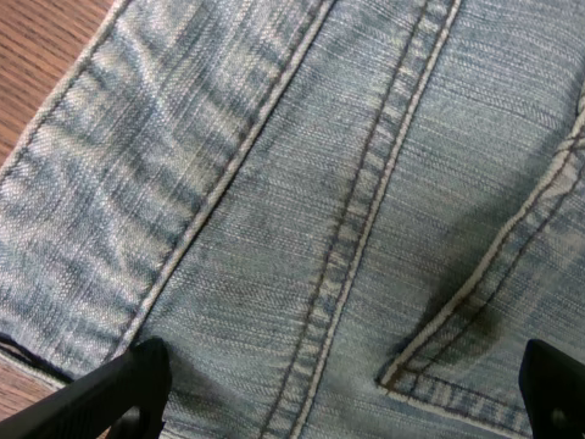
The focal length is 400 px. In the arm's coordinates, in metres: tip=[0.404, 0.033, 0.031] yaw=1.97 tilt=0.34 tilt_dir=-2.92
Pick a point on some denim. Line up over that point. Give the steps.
Denim: pixel (349, 190)
Going straight down, the gripper lands at: (342, 341)
Gap right in the picture ~ 0.001 m
Gap up in the picture ~ 0.040 m
Picture right, in the arm's axes = (cos(yaw), sin(yaw)) = (cos(1.97), sin(1.97)) = (-0.389, 0.921)
Picture up, in the arm's axes = (-sin(yaw), cos(yaw)) = (-0.921, -0.389)
Move = gap right * picture right + gap up * picture up = 0.001 * (-0.389, 0.921) + 0.040 * (-0.921, -0.389) = (-0.037, -0.015) m
Target = tip + move = (0.404, 0.033) + (-0.037, -0.015) = (0.367, 0.018) m
Distance to move = sqrt((-0.037)**2 + (-0.015)**2) = 0.040 m
Lined up before moving (within 0.02 m)? 0.040 >= 0.02, so no
